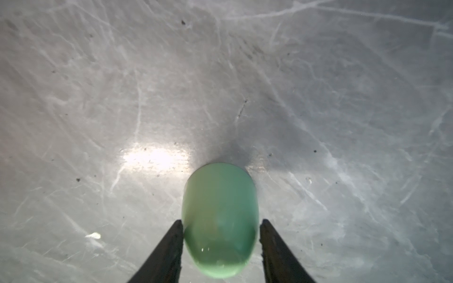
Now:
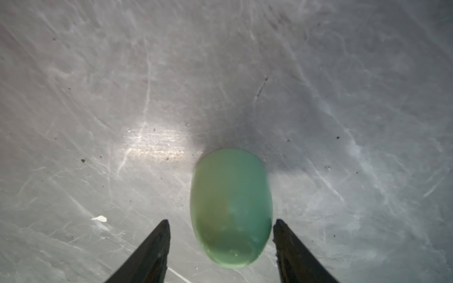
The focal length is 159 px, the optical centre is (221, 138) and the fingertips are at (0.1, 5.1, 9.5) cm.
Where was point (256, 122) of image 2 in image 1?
[239, 139]
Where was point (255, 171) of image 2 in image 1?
[241, 185]
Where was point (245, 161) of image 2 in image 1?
[229, 176]
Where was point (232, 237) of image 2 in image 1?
[221, 248]
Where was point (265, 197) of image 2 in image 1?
[252, 209]
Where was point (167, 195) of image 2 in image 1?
[159, 210]
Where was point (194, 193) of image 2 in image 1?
[185, 207]
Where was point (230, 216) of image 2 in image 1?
[218, 229]
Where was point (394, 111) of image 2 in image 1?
[363, 126]
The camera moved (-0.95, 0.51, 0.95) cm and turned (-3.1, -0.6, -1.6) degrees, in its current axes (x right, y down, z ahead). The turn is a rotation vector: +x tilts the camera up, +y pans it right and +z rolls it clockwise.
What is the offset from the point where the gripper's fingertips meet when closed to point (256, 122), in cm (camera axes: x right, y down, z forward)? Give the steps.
Same point in image 1: (239, 139)
Lens distortion: small
Without the rotation = (239, 139) rotated by (3.1, 0.6, 1.6) degrees = (241, 131)
Disparity in x = 241 - 256 = -15 px
Pixels from centre = 241 - 221 = 20 px
Depth = (focal length * move right - pixels from centre * move ahead) / disparity = (159 * (-0.95) - 20 * 0.95) / (-15) = (-151.05 - 19) / (-15) = -170.05 / (-15) = 11.3 cm
Right of the camera = (x - centre x) * depth / focal length = (256 - 221) * 11.3 / 159 = 2.5 cm
Down from the camera = (y - centre y) * depth / focal length = (122 - 138) * 11.3 / 159 = -1.1 cm
From the fingertips = (right, down, depth) - fingertips = (2.5, -1.1, 11.3) - (0.1, 5.1, 9.5) = (2.4, -6.2, 1.8) cm
Would closing now pinch that exact spot? no
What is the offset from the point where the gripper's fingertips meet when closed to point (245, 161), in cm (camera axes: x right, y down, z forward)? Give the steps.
Same point in image 1: (229, 176)
Lens distortion: small
Without the rotation = (229, 176) rotated by (3.1, 0.6, 1.6) degrees = (230, 167)
Disparity in x = 230 - 245 = -15 px
Pixels from centre = 230 - 221 = 9 px
Depth = (focal length * move right - pixels from centre * move ahead) / disparity = (159 * (-0.95) - 9 * 0.95) / (-15) = (-151.05 - 8.55) / (-15) = -159.6 / (-15) = 10.6 cm
Right of the camera = (x - centre x) * depth / focal length = (245 - 221) * 10.6 / 159 = 1.6 cm
Down from the camera = (y - centre y) * depth / focal length = (161 - 138) * 10.6 / 159 = 1.5 cm
From the fingertips = (right, down, depth) - fingertips = (1.6, 1.5, 10.6) - (0.1, 5.1, 9.5) = (1.5, -3.6, 1.1) cm
Would closing now pinch that exact spot? no
